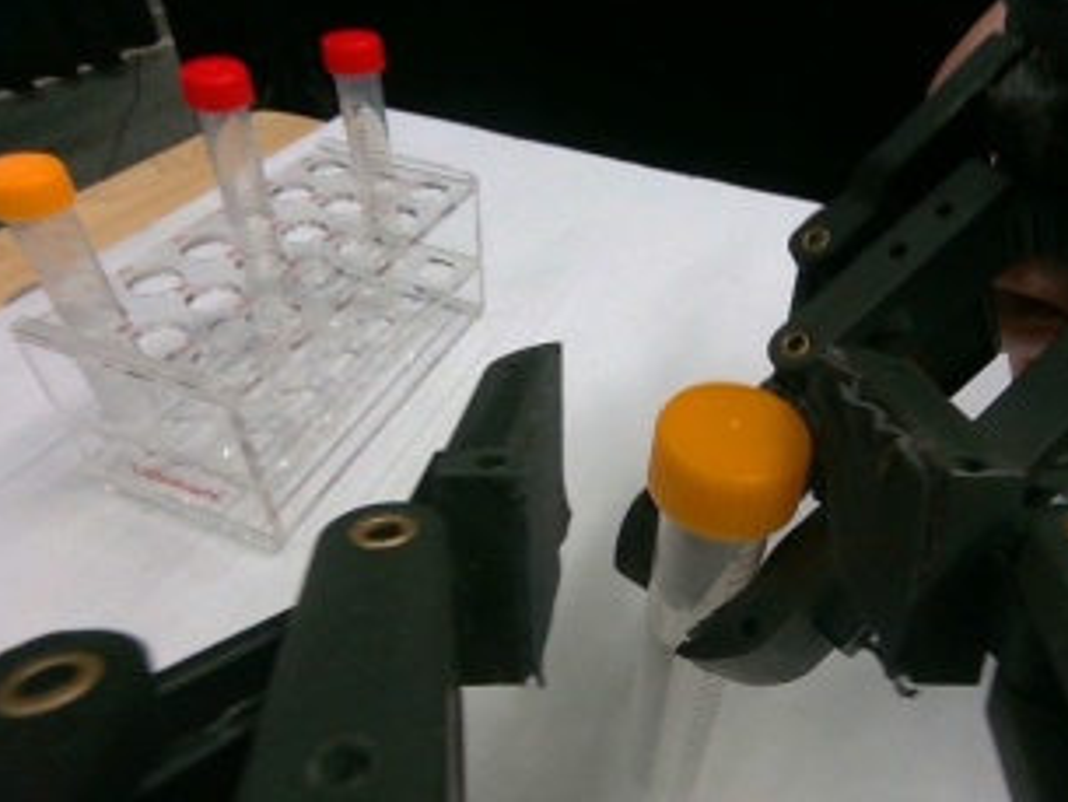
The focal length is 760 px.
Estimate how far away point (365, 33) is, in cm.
28.8
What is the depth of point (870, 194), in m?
0.14
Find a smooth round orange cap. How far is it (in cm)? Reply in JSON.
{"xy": [730, 460], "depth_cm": 9.9}
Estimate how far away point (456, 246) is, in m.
0.40
